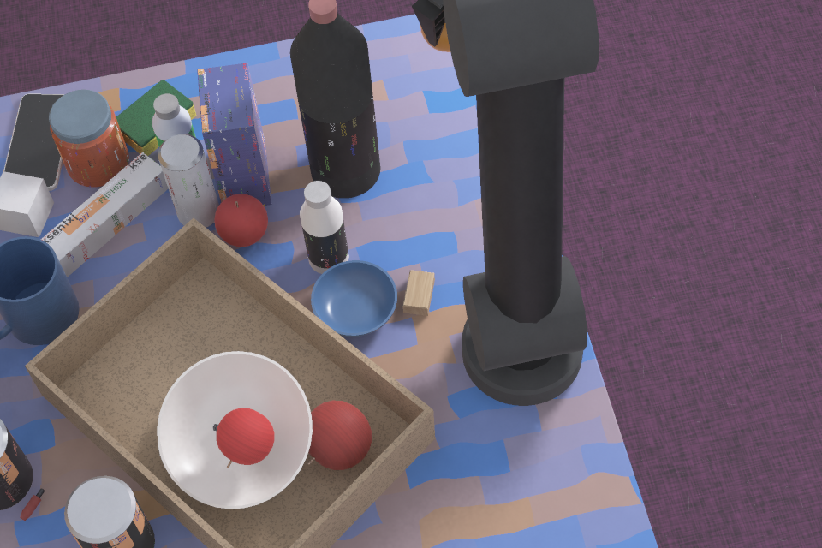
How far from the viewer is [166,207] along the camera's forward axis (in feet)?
5.96

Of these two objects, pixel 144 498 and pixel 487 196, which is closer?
pixel 487 196

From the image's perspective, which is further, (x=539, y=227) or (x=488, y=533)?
(x=488, y=533)

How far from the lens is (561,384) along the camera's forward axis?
1.64 m

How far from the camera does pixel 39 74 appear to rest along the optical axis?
2.88 m

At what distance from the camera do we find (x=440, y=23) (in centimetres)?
165.3

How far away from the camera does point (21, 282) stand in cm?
174.7

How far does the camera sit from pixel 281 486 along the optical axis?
1562 millimetres

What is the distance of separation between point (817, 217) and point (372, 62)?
1.07 m

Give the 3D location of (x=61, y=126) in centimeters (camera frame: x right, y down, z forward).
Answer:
(-42.2, -17.8, 175.4)

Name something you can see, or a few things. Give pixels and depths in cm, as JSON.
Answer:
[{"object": "bottle", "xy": [336, 101], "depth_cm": 164.4}, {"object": "box", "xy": [234, 132], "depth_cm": 167.6}]

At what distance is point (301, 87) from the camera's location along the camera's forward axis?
5.397 feet

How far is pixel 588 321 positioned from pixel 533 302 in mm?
1029

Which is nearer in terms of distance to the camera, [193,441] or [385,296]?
[193,441]

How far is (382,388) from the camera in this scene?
1.63 meters

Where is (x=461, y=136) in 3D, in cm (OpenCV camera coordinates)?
(6.5, -17.5, 185.3)

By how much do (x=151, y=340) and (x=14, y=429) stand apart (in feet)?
0.61

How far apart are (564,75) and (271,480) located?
579 millimetres
